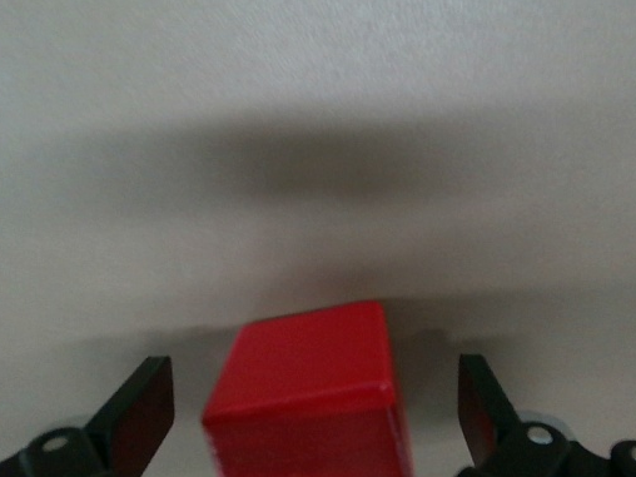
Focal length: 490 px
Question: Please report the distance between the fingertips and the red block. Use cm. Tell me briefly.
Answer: Approximately 5 cm.

